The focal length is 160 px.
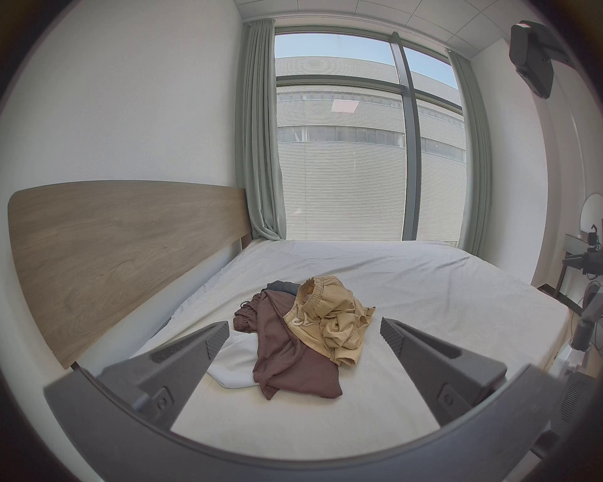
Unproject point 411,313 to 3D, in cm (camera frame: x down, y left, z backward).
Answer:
(26.5, -40.4, -49.2)

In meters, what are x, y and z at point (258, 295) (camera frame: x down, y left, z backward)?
(0.199, 0.156, -0.567)

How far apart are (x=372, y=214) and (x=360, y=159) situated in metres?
0.551

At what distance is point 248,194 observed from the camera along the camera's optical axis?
1.306 meters

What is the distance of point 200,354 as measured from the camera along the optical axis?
0.198 feet

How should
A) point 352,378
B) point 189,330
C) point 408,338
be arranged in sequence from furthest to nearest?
point 189,330, point 352,378, point 408,338

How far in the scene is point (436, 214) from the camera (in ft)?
4.664

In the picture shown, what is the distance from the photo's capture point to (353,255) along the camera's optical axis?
1098mm

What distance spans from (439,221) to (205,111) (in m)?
2.284

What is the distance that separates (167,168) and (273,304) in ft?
2.342

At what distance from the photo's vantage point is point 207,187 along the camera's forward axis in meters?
0.809

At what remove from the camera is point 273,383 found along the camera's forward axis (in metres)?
0.269

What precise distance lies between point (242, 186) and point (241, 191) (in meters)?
0.059

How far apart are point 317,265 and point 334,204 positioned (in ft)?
2.687

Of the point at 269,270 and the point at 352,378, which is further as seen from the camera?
the point at 269,270

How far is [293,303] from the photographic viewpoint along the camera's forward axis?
0.533 m

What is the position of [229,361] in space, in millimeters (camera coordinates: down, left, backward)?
(284, 170, -311)

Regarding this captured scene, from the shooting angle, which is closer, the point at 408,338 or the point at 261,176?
the point at 408,338

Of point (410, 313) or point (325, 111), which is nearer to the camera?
point (410, 313)

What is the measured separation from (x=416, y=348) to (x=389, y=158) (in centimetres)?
182.5

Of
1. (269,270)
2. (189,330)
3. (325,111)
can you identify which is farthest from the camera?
(325,111)

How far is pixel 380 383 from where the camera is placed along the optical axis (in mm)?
276

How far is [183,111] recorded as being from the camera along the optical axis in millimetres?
577
